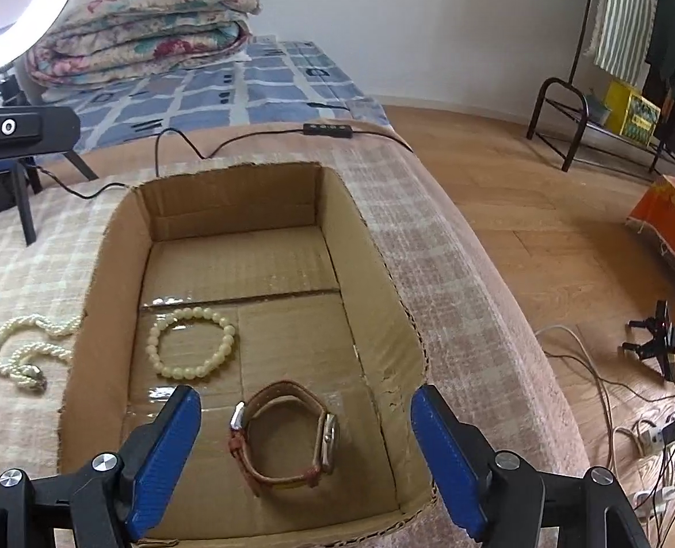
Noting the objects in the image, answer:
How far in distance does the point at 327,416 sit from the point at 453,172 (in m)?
1.123

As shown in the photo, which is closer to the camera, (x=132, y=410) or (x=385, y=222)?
(x=132, y=410)

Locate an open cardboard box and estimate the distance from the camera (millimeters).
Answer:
[386, 287], 196 millimeters

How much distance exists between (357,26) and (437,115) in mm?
565

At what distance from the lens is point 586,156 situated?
151.5 cm

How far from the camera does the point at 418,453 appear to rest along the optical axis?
15.0 centimetres

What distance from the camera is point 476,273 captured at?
280 millimetres

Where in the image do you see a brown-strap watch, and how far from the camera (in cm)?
(283, 447), 17.6 cm

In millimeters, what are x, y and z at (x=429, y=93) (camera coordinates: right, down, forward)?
(469, -896, 1555)

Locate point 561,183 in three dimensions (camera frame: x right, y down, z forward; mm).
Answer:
(935, -385, 1226)

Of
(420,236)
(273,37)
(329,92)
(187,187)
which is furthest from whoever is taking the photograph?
(273,37)

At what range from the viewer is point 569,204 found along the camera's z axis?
1112mm

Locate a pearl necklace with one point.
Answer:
(29,347)

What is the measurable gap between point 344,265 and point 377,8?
1513mm

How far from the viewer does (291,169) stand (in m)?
0.279

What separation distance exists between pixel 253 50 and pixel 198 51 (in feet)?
0.948

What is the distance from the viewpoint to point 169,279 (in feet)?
0.839

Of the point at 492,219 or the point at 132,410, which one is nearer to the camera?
the point at 132,410

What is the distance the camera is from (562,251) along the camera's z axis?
0.898m

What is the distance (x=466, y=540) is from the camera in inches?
5.85

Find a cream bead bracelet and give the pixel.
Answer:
(191, 341)
